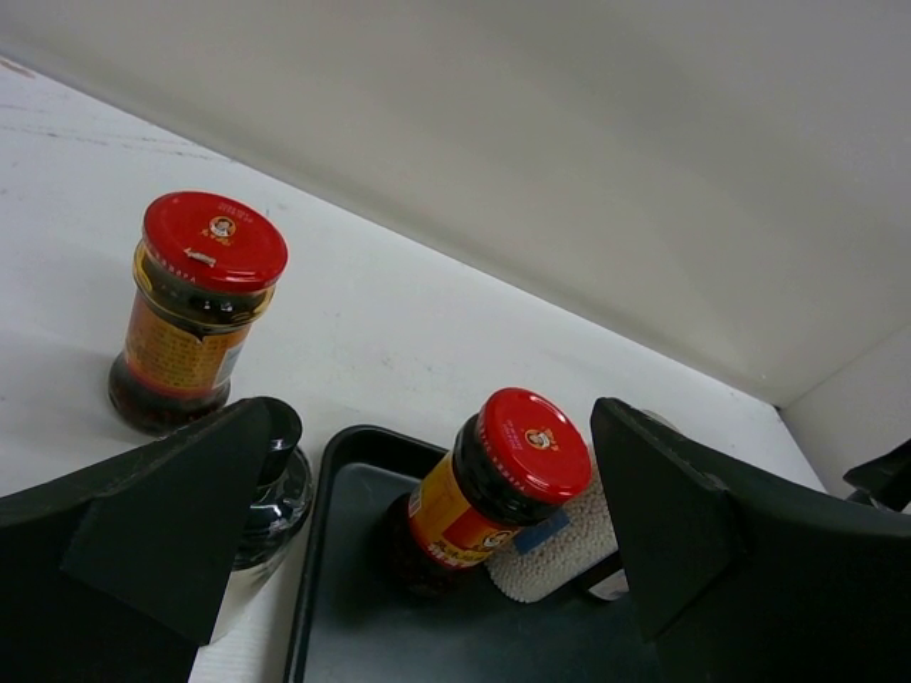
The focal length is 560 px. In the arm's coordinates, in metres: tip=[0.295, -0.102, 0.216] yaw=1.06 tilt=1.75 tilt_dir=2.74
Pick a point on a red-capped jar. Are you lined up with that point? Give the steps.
Red-capped jar: at (209, 259)
Spot straight below the gripper: (215, 674)
Error right in the picture: about -0.078 m
Error up in the picture: about 0.106 m
Picture right, in the arm's axes = (cos(yaw), sin(yaw)) = (cos(1.06), sin(1.06)) = (0.489, 0.872)
Picture up, in the arm's axes = (-sin(yaw), cos(yaw)) = (-0.872, 0.489)
Move = error right * picture right + error up * picture up = -0.078 * (0.489, 0.872) + 0.106 * (-0.872, 0.489) = (-0.131, -0.016) m
Target = tip + move = (0.295, -0.102) + (-0.131, -0.016) = (0.164, -0.118) m
Length of the move = sqrt((-0.131)^2 + (-0.016)^2) = 0.132 m
Lined up (within 0.02 m)? 0.132 >= 0.02, so no
